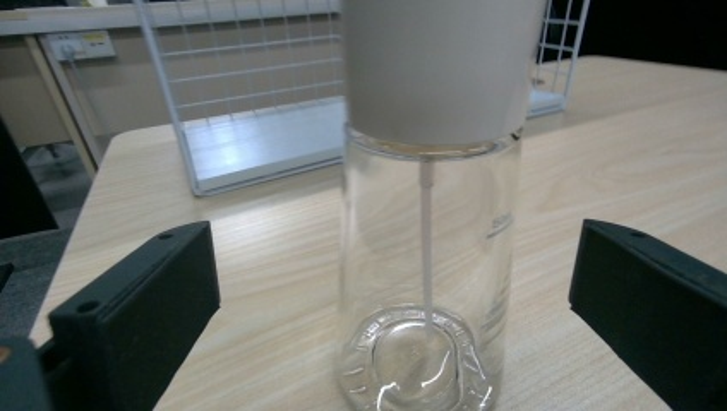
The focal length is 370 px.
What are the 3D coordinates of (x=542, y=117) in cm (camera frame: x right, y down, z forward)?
(19.6, -9.7, 40.6)

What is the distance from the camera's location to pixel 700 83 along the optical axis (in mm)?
501

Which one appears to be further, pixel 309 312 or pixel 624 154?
pixel 624 154

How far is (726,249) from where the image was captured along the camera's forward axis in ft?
0.663

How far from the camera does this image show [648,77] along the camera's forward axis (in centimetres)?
53.6

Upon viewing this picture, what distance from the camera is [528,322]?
0.164m

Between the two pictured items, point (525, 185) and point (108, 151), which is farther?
point (108, 151)

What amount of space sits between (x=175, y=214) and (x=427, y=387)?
0.217 m

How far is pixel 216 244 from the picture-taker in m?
0.226

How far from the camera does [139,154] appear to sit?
36.6 centimetres

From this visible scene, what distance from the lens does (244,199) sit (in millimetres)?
273

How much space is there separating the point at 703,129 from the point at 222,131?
471mm

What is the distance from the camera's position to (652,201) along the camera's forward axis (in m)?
0.247

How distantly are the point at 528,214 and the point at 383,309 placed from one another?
0.169 m

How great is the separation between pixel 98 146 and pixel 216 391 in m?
1.609

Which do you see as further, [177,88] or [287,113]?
[177,88]

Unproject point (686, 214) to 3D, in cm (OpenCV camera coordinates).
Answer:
(20.3, 0.6, 23.2)

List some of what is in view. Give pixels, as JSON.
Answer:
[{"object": "pale matte cap", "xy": [441, 69]}]
